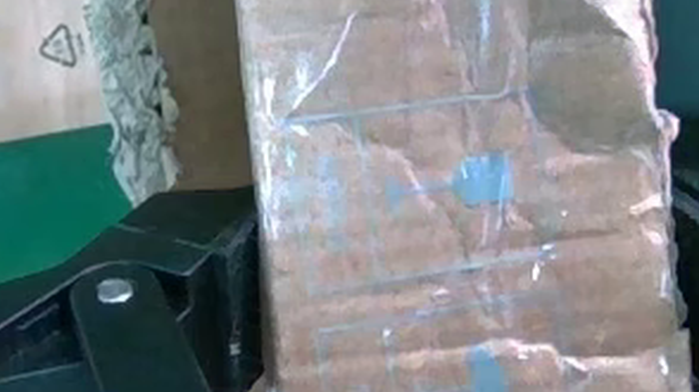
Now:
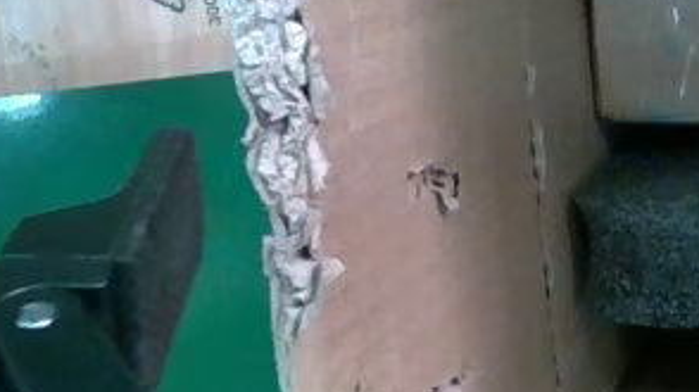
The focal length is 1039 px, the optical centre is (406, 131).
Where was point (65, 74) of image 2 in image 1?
out of view
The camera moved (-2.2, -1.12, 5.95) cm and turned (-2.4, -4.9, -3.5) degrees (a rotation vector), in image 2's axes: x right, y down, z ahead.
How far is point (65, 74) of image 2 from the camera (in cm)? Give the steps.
Match in image 1: out of view, so can't triangulate
Depth by eye ~ 121.7 cm
